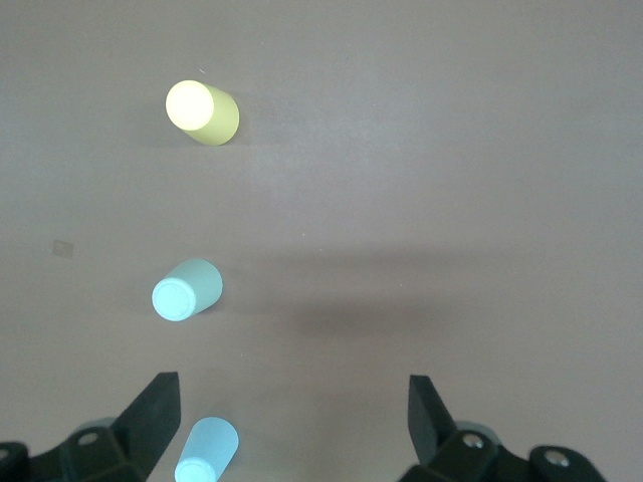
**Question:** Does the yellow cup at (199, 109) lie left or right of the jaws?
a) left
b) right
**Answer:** a) left

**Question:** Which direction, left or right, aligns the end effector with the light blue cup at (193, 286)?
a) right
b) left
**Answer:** b) left

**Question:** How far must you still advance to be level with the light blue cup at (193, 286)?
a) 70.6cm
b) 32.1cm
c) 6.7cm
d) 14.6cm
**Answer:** b) 32.1cm

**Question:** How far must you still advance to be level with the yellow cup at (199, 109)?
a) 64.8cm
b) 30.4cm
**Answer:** b) 30.4cm

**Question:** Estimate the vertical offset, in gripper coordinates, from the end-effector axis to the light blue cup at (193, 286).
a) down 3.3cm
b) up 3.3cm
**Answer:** a) down 3.3cm

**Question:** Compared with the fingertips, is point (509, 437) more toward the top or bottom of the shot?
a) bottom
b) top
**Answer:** a) bottom

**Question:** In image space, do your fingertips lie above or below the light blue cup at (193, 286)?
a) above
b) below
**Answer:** b) below

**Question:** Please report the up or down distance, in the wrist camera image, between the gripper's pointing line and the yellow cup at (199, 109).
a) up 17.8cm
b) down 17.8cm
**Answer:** a) up 17.8cm

